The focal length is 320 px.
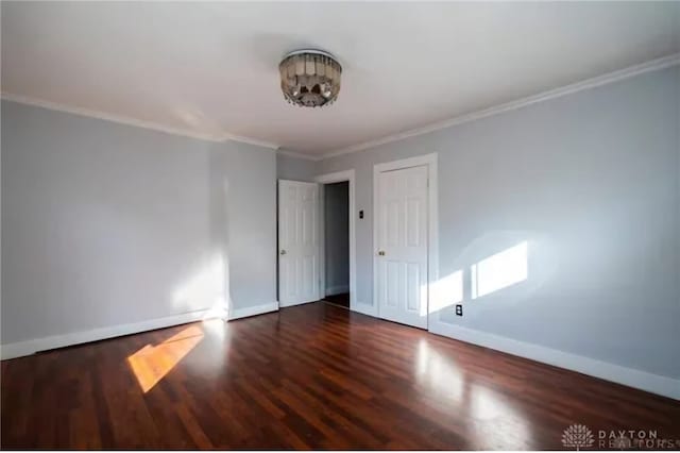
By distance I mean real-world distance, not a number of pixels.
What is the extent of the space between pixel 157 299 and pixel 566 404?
4.23m

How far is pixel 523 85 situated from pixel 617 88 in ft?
2.29

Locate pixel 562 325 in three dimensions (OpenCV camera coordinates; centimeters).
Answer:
(200, 89, 291)

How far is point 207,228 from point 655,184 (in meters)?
4.64

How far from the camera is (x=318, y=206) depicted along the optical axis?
5594 millimetres

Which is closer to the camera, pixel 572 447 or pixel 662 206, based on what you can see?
pixel 572 447

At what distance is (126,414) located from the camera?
217 centimetres

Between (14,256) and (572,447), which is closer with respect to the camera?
(572,447)

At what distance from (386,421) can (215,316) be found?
3182 mm

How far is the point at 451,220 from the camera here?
3.76 m

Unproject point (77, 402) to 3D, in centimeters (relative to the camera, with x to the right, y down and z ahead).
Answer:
(-189, 126, 233)

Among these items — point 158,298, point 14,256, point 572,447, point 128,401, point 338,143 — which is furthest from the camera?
point 338,143

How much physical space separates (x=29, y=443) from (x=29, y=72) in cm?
271

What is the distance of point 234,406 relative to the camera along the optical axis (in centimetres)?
226

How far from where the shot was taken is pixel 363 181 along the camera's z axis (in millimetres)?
4785

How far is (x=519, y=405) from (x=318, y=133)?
3.53 metres

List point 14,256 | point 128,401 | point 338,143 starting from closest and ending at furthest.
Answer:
point 128,401
point 14,256
point 338,143

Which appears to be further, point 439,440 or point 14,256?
point 14,256

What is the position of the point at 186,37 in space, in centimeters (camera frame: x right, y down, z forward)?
(-100, -123, 211)

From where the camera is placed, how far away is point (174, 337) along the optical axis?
12.2 ft

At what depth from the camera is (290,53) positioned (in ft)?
7.48

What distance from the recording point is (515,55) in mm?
2365

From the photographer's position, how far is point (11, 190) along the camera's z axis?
310 centimetres
